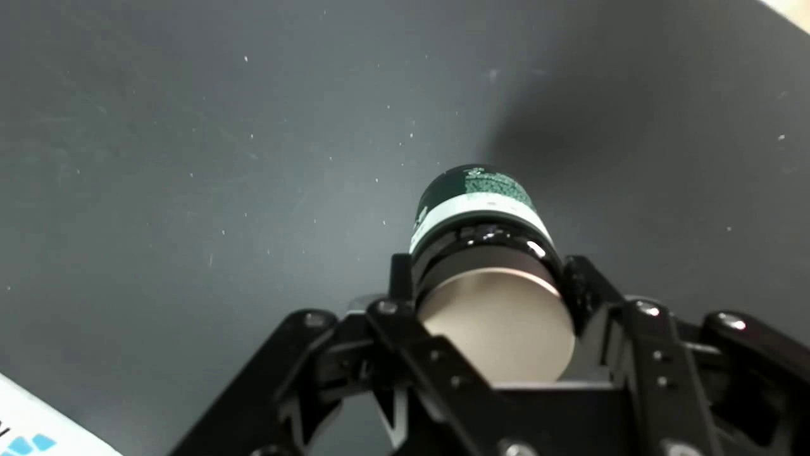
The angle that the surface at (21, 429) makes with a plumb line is 19°.
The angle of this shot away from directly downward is 22°.
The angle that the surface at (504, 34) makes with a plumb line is 90°.
